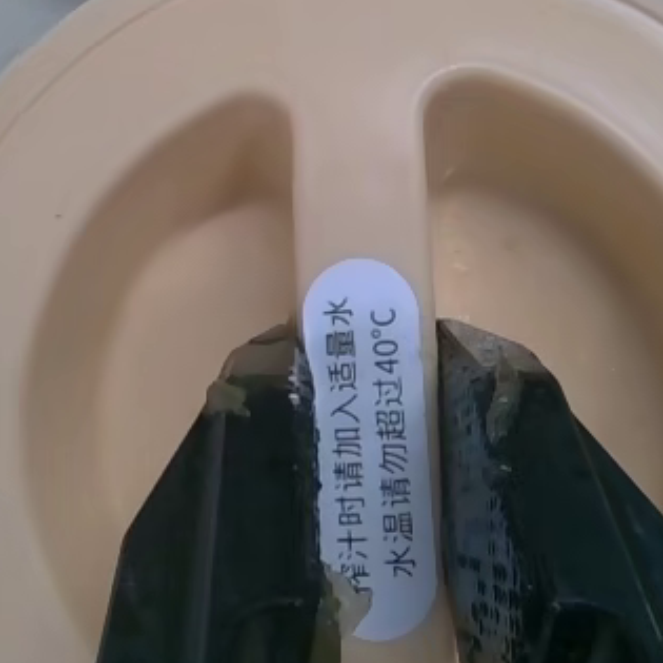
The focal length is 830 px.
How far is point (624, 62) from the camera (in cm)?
10.6
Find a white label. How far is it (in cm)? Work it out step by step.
Location: (363, 440)
Endpoints: (357, 259), (383, 639)
Size in pixels = √((383 - 357)² + (639 - 259)²) = 381 px
Actual size ≈ 4.2 cm
Distance from the camera = focal length · actual size / size in pixels = 830 · 4.2 / 381 = 9.1 cm
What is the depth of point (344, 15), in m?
0.110
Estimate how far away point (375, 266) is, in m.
0.096
